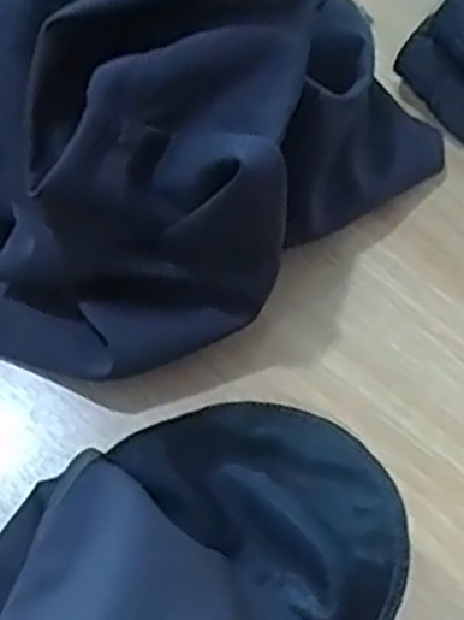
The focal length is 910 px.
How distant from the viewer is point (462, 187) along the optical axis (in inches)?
17.58

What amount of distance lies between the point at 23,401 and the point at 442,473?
0.18m

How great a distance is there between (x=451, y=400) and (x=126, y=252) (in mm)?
155

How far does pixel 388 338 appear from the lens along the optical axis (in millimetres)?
411

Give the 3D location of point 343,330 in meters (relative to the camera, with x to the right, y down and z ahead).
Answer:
(0.051, 0.010, 0.413)

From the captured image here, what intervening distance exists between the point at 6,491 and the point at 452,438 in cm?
19.3

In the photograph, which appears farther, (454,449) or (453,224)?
(453,224)

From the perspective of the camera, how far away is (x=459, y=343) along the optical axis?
409mm

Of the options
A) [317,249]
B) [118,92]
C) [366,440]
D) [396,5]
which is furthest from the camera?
[396,5]

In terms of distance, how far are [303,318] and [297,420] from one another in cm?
5.5

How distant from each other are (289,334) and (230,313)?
0.04m

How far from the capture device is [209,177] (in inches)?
13.49

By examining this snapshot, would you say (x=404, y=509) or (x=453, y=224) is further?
(x=453, y=224)

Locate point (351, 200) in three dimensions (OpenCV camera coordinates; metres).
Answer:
(0.054, -0.048, 0.412)

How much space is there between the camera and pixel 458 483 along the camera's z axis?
381 mm

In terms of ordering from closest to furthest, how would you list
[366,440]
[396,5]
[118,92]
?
[118,92] → [366,440] → [396,5]

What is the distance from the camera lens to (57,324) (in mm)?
400

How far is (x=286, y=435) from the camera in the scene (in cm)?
37.6

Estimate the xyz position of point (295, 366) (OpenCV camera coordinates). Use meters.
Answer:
(0.028, 0.026, 0.404)

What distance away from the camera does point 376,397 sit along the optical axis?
15.66 inches

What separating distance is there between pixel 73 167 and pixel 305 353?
5.18 inches

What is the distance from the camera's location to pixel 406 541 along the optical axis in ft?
1.21

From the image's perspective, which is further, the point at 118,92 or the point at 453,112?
the point at 453,112
